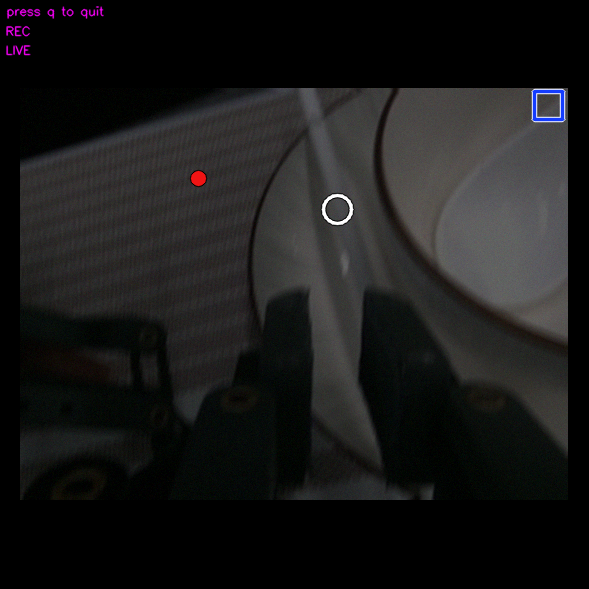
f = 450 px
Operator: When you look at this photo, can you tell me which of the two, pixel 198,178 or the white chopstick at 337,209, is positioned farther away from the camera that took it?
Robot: pixel 198,178
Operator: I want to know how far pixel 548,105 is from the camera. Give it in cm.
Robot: 14.4 centimetres
